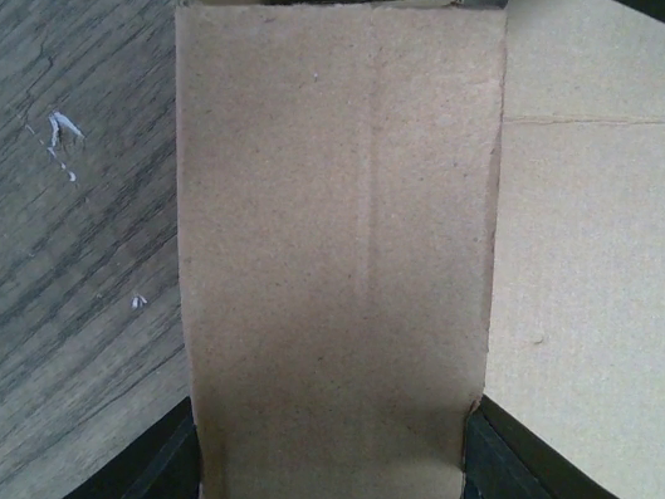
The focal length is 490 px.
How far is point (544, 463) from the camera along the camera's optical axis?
0.208 feet

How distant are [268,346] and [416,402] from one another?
2.6 cm

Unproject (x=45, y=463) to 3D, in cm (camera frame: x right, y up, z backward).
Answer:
(-10.3, -7.7, -17.6)

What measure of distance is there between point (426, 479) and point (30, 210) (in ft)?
0.503

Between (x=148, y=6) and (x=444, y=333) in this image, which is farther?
(x=148, y=6)

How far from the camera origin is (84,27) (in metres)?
0.159

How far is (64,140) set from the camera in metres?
0.163

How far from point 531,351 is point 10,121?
193mm

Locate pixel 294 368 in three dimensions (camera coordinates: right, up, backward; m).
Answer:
(-0.006, -0.019, -0.078)

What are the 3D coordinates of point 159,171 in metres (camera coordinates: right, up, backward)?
(-0.058, 0.026, -0.164)

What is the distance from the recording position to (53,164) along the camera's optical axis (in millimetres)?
164

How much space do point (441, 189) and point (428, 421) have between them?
0.124ft

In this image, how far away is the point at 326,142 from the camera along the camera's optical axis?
0.239 ft

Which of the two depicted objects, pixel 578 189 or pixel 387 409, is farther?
pixel 578 189

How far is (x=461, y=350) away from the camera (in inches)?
3.10

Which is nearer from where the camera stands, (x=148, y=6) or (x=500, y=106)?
(x=500, y=106)

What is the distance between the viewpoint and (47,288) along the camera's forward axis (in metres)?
0.169

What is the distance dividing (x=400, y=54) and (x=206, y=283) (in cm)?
4.5

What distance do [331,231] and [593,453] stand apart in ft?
0.511

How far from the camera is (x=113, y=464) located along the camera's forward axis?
0.064 meters

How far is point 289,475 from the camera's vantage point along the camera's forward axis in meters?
0.081
